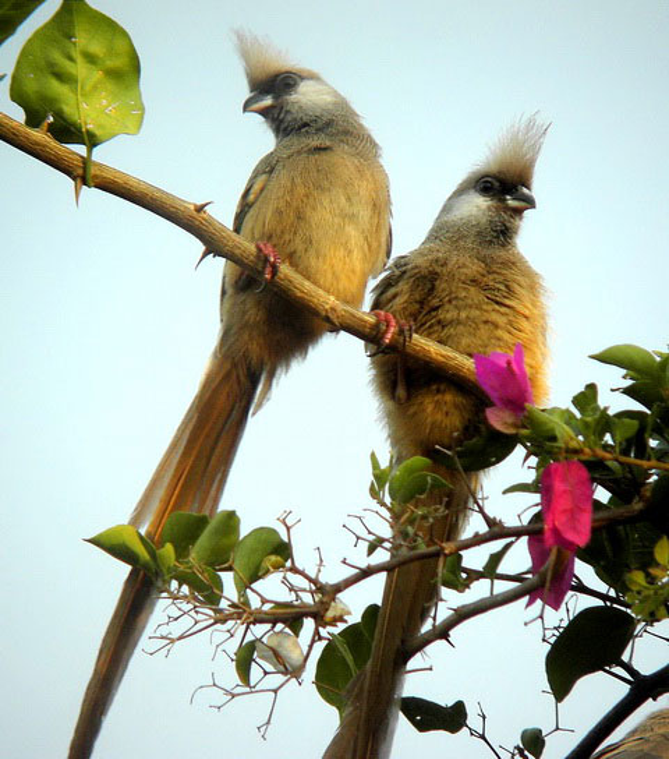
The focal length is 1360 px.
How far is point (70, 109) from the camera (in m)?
0.638
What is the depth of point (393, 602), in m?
0.688
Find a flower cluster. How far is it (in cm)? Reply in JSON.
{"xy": [555, 477], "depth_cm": 55.6}
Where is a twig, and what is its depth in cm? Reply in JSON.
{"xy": [468, 544], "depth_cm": 56.4}
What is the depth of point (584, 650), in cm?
59.6
